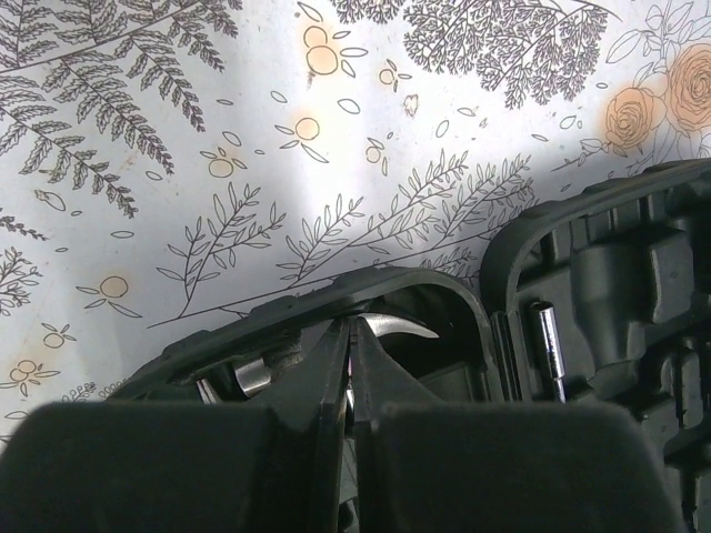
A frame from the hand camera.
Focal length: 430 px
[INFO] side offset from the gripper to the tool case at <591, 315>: 11.1 centimeters right.
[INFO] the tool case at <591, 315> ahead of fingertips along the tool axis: 2.9 centimeters.
